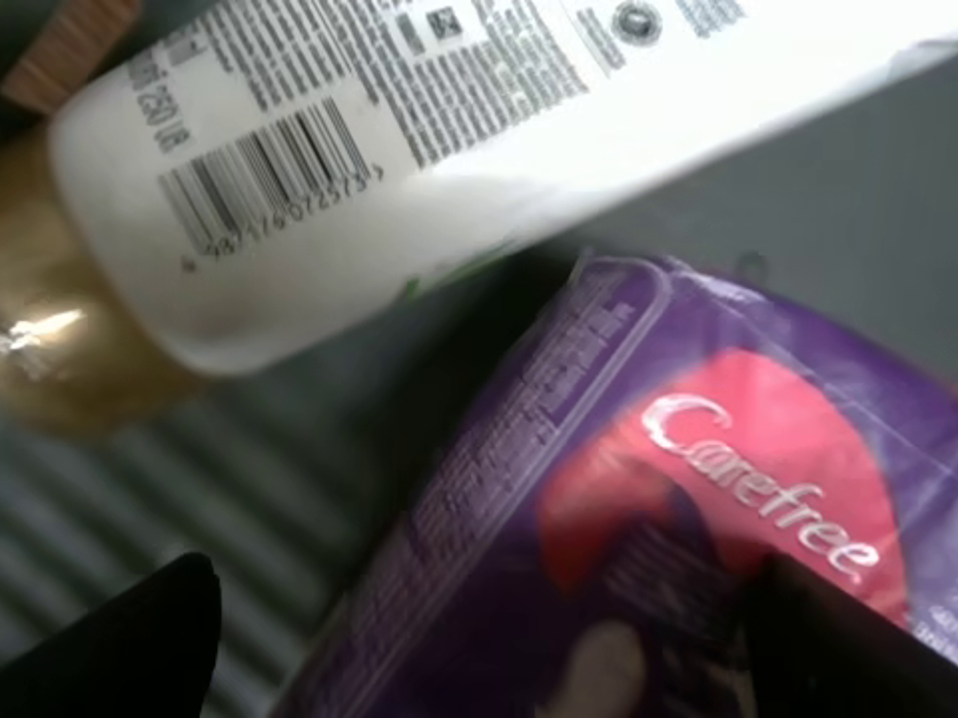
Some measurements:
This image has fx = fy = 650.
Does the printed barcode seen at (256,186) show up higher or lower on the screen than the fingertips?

Higher

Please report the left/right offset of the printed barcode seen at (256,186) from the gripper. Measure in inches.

Left 1.1 in

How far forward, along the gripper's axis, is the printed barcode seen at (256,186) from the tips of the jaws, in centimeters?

1.9 cm

